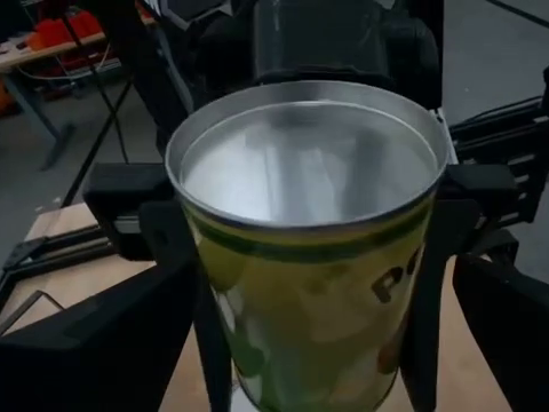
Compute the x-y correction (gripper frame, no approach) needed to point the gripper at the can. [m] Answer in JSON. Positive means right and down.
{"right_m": -0.009, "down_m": -0.036}
